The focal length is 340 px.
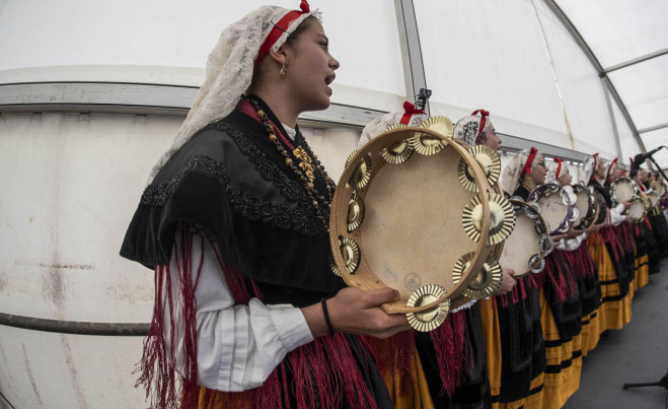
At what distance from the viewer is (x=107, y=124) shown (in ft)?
6.74

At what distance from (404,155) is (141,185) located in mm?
1816

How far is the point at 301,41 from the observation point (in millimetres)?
1034

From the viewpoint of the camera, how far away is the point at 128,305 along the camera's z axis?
6.67ft

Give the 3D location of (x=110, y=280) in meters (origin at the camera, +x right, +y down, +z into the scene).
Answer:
(-1.32, 0.45, 2.03)

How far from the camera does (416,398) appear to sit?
5.25 ft

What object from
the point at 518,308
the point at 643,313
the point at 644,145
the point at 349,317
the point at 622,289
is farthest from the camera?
the point at 644,145

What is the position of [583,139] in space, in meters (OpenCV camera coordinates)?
(5.19, -1.36, 6.88)

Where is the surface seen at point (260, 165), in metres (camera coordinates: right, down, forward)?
(-0.19, -0.10, 0.88)

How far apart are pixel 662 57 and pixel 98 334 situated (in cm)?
1240

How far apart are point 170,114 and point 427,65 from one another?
8.45ft

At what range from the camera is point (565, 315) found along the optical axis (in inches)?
103

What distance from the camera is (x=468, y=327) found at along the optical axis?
173 centimetres

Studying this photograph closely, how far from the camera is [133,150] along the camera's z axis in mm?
2056

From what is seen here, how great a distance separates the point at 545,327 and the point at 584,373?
1.13 metres

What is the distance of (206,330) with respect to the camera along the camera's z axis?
77cm

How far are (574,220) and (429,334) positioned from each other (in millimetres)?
1620

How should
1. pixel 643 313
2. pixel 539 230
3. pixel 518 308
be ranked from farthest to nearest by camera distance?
pixel 643 313, pixel 518 308, pixel 539 230

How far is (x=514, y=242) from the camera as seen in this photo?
1.84 meters

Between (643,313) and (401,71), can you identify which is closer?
(401,71)

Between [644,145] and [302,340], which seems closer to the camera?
[302,340]

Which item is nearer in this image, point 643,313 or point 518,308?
point 518,308

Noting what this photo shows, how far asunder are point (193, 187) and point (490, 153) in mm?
643
